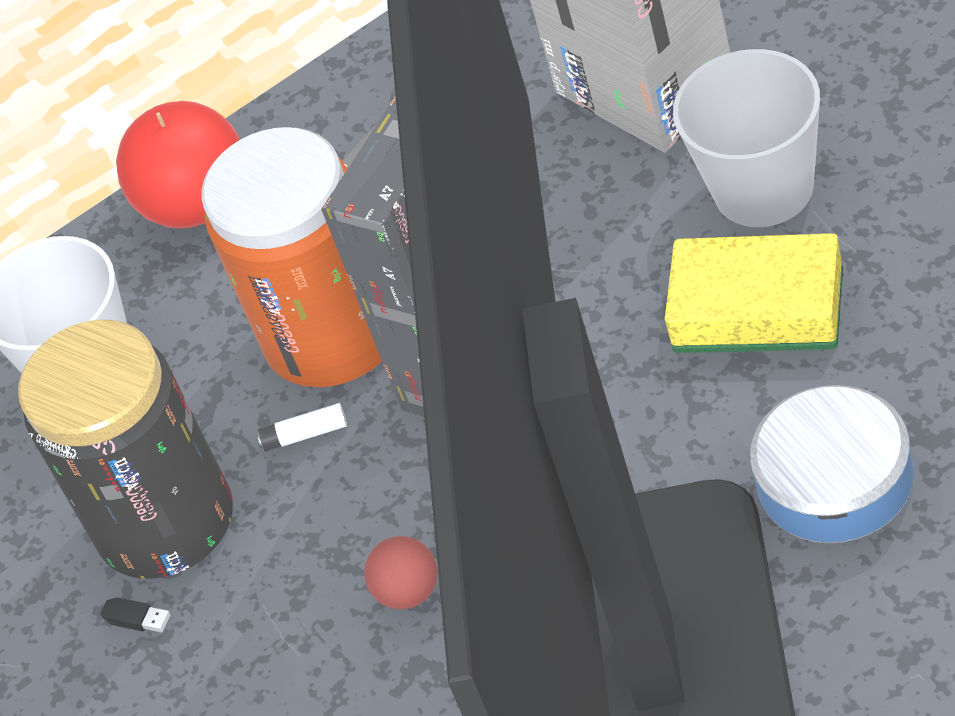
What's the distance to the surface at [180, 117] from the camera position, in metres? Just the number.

1.68

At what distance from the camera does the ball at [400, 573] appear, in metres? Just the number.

1.48

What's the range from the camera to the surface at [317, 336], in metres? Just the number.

1.57

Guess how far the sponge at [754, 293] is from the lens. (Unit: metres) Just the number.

1.55

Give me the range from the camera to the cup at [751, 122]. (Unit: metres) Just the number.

1.64

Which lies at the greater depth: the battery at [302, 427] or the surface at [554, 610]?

battery at [302, 427]

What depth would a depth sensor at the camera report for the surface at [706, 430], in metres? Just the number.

1.54

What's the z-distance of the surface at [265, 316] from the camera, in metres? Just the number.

1.57

